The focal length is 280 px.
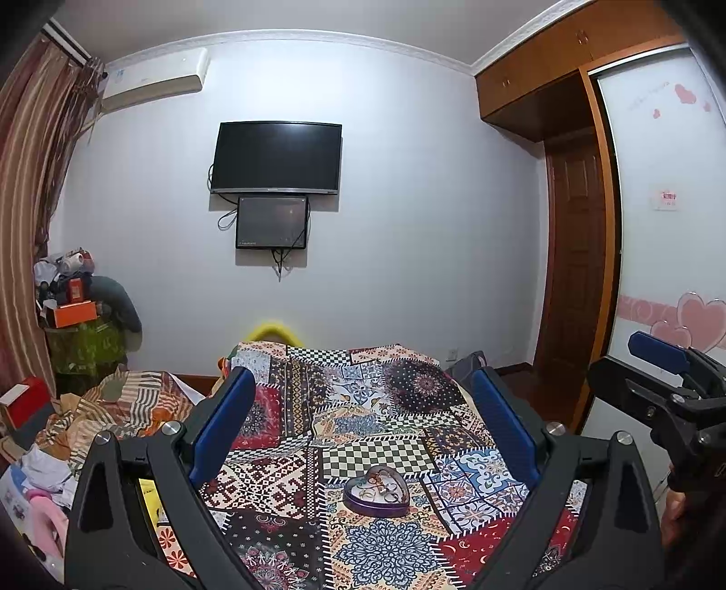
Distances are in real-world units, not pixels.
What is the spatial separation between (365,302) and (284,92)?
4.656 feet

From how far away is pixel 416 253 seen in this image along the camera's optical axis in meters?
1.703

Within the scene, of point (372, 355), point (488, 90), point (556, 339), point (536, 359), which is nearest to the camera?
point (372, 355)

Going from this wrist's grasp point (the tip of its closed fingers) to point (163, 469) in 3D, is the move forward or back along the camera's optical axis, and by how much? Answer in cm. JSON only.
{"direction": "back", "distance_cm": 8.1}

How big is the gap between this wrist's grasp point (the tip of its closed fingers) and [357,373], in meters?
0.852

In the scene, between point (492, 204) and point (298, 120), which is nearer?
point (298, 120)

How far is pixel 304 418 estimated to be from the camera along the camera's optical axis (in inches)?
27.41

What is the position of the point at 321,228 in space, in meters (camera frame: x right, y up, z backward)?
(-0.242, 0.364, -1.539)

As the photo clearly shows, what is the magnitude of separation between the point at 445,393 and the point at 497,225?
57.54 inches

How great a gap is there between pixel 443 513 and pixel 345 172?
1.607 meters

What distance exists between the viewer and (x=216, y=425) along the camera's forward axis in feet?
0.251

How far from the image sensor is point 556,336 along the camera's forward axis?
178.3 centimetres

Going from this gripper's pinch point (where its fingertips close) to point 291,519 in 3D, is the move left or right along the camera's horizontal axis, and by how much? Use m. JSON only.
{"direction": "left", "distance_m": 0.105}

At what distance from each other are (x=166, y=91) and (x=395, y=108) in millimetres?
1536

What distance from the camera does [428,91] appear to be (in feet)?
5.071

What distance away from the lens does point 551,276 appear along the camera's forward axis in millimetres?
1853

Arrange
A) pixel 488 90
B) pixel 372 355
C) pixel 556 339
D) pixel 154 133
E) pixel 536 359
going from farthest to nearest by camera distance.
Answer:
pixel 536 359 > pixel 556 339 > pixel 488 90 > pixel 154 133 > pixel 372 355

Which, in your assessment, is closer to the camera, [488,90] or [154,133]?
[154,133]

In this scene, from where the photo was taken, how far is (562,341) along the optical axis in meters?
1.706

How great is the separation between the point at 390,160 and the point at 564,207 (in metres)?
1.397

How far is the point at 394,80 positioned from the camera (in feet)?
4.854

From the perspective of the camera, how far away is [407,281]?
1.717m

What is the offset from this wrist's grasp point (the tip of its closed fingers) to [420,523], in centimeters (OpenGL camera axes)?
(8.2, -29.7, -16.2)

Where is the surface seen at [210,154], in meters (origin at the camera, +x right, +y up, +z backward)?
(-0.893, 0.799, -1.300)

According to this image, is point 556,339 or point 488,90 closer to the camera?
point 488,90

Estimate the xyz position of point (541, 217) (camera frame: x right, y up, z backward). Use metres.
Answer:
(1.475, 0.625, -1.917)

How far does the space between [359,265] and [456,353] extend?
3.150ft
